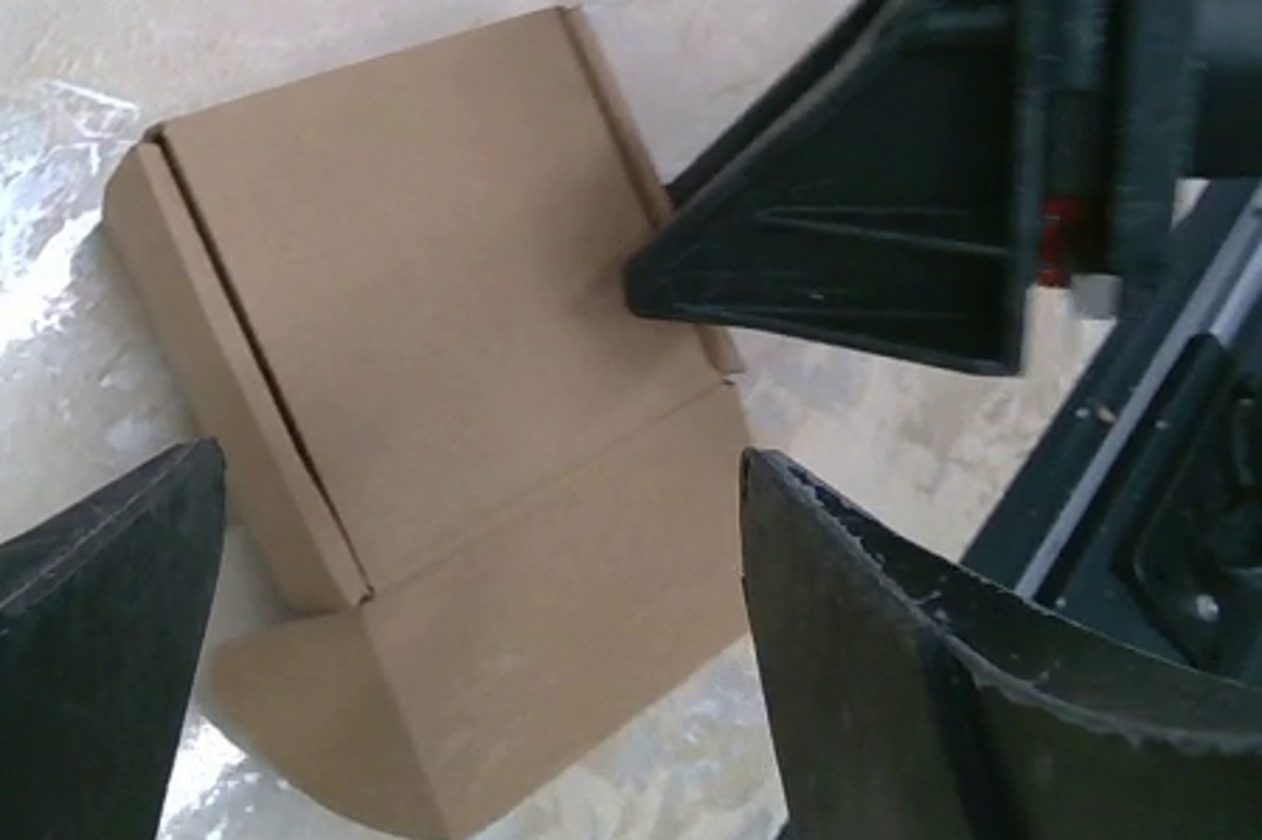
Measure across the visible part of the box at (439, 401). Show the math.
Physical size ≈ 15.8 cm
Edge pixels: (344, 68), (547, 779)
Size in pixels = √((547 - 344)² + (779 - 68)²) = 739 px
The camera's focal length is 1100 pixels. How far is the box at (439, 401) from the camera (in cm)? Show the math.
Distance = focal length × physical size / size in pixels = 1100 × 15.8 / 739 = 23.5 cm
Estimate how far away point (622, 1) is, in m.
0.355
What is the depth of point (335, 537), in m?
0.214
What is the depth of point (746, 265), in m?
0.222
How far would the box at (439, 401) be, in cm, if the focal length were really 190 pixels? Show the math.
Distance = focal length × physical size / size in pixels = 190 × 15.8 / 739 = 4.1 cm
